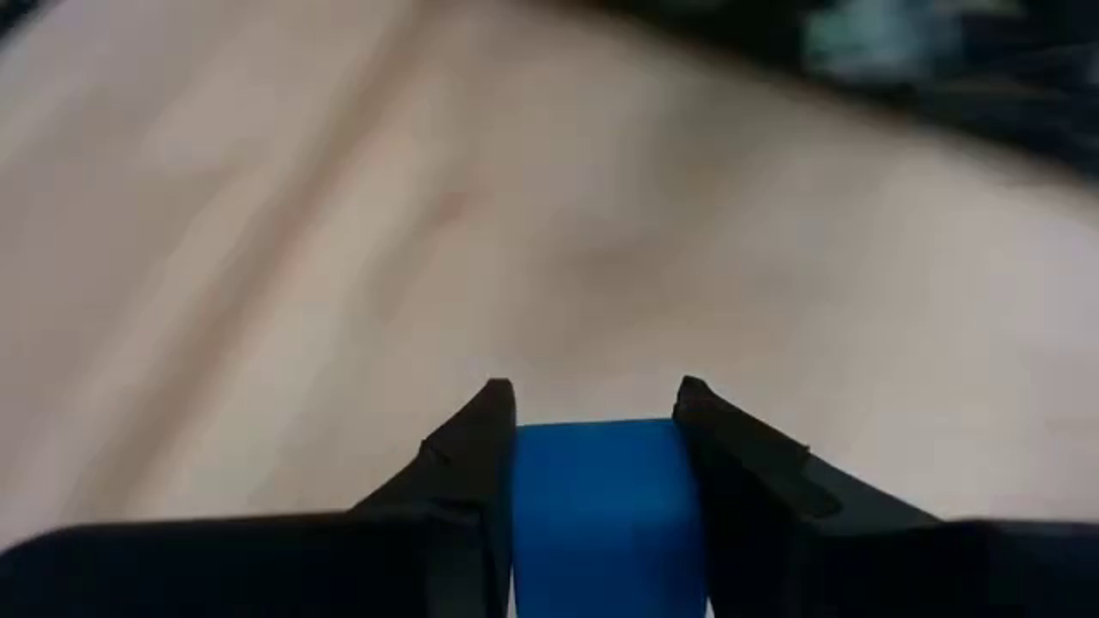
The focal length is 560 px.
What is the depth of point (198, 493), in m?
0.20
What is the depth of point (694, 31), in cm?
30.6
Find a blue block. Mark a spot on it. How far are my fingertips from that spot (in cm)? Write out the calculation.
Where the fingertips would meet: at (604, 406), depth ~ 10.9 cm
Blue block: at (605, 495), depth ~ 8.0 cm
Forward = object depth - fingertip depth = 8.0 - 10.9 = -2.9 cm
Right of the fingertips ~ -0.3 cm
Down from the fingertips ~ 0.8 cm
Straight-line distance = sqrt(forward**2 + right**2 + down**2) = sqrt((-2.9)**2 + (-0.3)**2 + 0.8**2) = 3.0 cm
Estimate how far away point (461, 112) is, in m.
0.27
